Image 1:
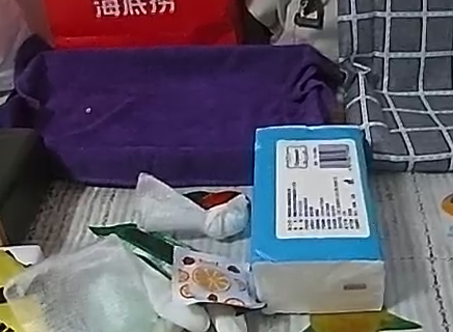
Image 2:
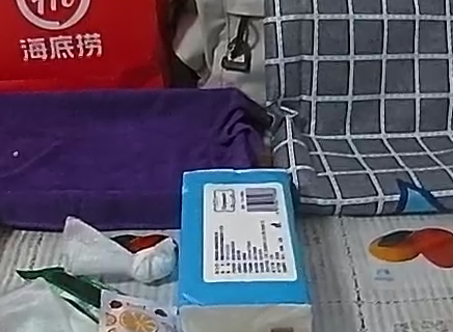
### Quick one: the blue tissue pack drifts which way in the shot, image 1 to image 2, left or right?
left

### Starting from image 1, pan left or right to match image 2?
right

